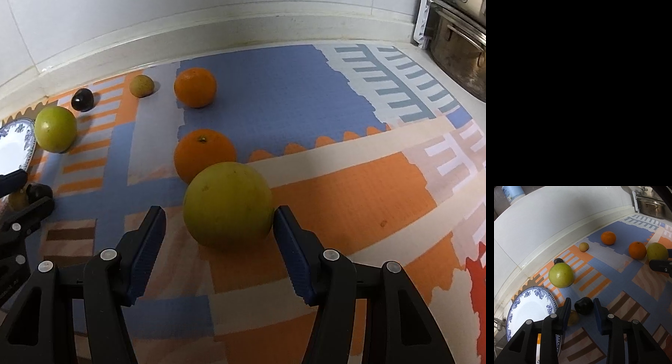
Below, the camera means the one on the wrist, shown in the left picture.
**Question:** Report the point-to-point distance between the small tan fruit near (141, 85) and the large yellow-green fruit near (227, 210). Answer in a sentence.
**Answer:** They're about 18.6 cm apart.

**Question:** I need the width of the large yellow-green fruit near (227, 210). Tell me briefly.
**Answer:** roughly 4.5 cm

**Question:** Depth estimate for the small tan fruit near (141, 85), please. Answer in a sentence.
**Answer:** The depth is 23.3 cm.

**Question:** Of the two, the large yellow-green fruit near (227, 210) and the green fruit near (55, 128), which one is farther back? Tell me briefly.
**Answer:** Looks like the green fruit.

